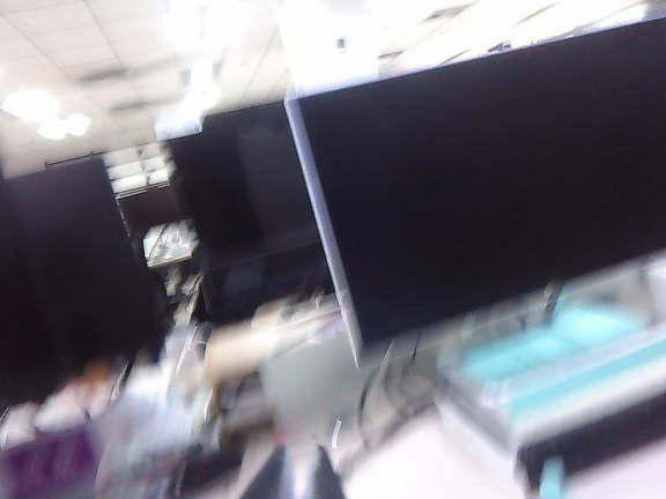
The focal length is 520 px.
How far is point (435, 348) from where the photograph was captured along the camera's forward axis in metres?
0.771

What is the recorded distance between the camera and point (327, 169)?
1.844 feet

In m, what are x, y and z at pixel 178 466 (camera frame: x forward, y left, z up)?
(0.736, 0.213, -0.299)

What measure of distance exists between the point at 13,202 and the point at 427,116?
56.1 cm

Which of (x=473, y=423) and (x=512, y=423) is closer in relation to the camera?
(x=512, y=423)

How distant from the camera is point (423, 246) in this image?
60.0 centimetres

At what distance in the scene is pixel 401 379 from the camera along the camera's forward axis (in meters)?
0.780

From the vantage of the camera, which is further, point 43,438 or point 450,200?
point 43,438

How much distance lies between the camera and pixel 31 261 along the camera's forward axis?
2.424ft

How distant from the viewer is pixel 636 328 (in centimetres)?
65.2

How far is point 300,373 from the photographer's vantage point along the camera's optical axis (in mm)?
753

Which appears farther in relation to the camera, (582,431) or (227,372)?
(227,372)

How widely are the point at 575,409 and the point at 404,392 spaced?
0.254m

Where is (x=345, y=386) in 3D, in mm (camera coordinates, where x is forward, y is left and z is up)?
(765, -18, -200)

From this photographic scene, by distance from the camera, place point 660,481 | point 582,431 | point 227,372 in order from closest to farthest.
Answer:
1. point 660,481
2. point 582,431
3. point 227,372

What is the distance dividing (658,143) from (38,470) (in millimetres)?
895

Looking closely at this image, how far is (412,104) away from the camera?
577mm

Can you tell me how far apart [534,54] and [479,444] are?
48.3 cm

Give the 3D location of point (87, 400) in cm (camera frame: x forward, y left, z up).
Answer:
(75.0, 34.3, -21.1)

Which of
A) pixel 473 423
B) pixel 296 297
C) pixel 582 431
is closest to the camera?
pixel 582 431

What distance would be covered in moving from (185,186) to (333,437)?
0.441 m

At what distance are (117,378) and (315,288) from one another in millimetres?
335

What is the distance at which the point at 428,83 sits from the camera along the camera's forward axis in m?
0.579
